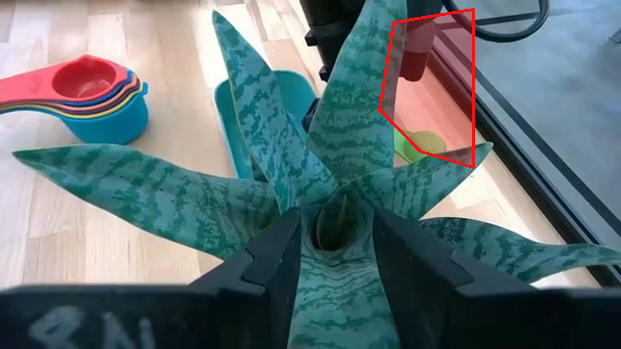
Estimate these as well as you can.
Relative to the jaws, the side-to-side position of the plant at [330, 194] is 0.1 centimetres left.
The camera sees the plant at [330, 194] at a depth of 15.6 centimetres.
